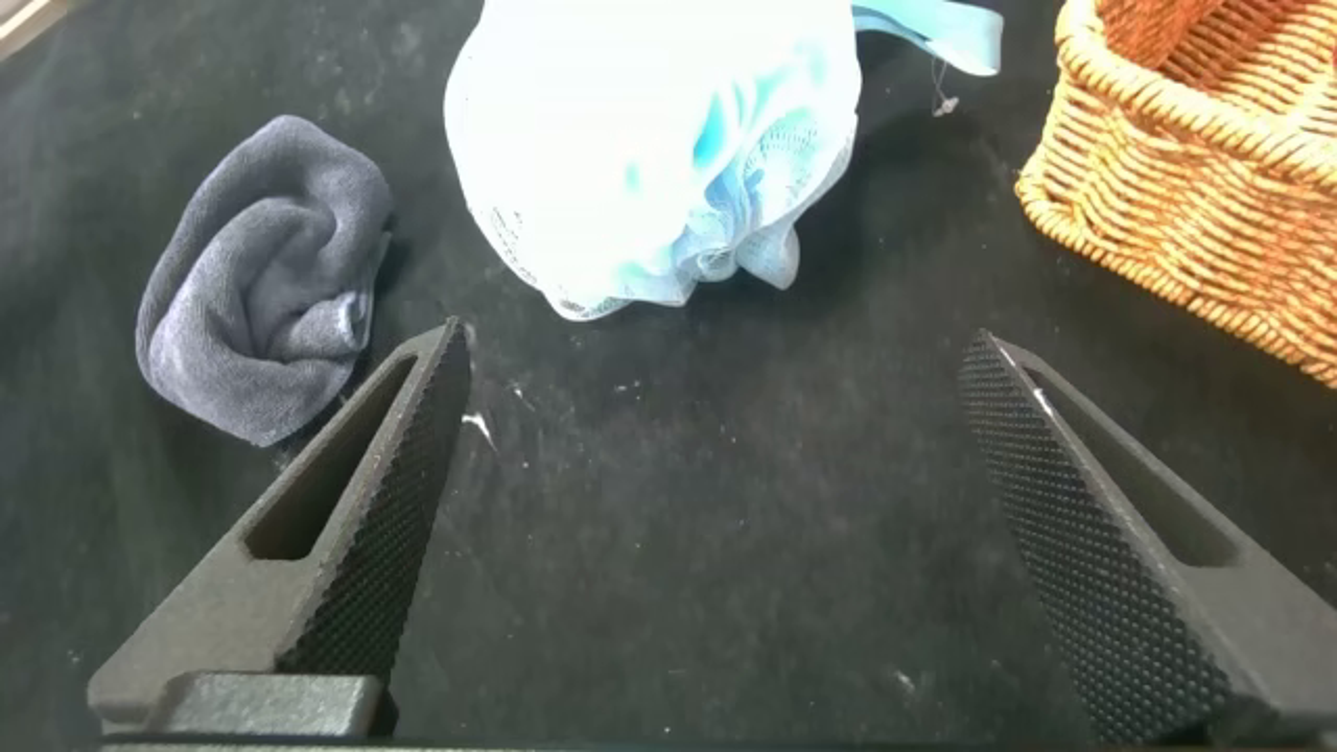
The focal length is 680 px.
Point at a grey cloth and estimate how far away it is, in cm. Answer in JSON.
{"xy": [253, 331], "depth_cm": 26.8}
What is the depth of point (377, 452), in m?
0.10
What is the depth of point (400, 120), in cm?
35.7
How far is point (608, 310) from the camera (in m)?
0.26
